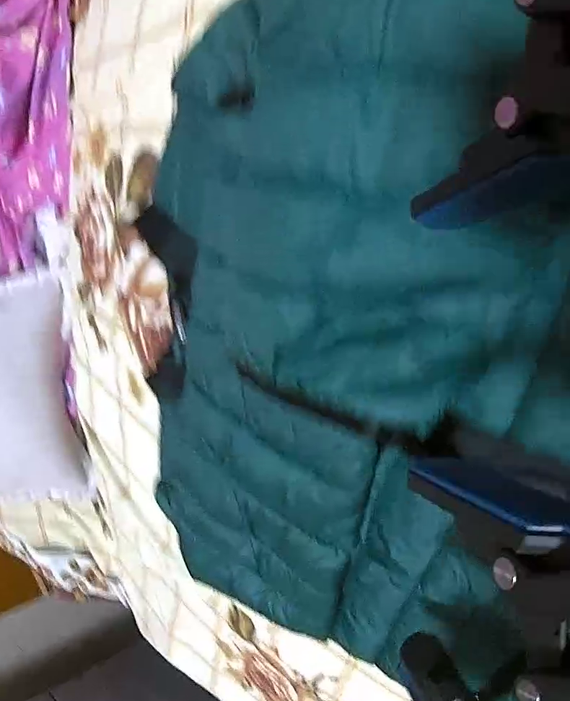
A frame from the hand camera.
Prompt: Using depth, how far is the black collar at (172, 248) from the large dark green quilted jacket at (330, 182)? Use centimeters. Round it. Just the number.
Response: 16

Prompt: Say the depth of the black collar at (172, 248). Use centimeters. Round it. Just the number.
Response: 31

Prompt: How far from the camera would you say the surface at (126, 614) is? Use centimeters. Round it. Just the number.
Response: 153

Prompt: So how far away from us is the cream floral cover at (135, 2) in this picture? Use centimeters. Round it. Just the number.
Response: 34

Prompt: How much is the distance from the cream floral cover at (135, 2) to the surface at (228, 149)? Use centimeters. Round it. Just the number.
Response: 31

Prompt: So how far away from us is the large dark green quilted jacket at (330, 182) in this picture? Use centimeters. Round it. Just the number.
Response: 18

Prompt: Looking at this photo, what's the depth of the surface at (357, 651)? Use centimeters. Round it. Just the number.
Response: 29

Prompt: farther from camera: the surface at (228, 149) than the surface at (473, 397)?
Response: yes

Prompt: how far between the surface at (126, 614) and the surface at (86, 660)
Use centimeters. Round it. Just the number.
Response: 29

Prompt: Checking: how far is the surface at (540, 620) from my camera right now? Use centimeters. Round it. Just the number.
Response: 6

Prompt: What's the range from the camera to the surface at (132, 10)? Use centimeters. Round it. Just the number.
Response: 34

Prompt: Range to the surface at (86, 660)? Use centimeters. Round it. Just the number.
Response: 133

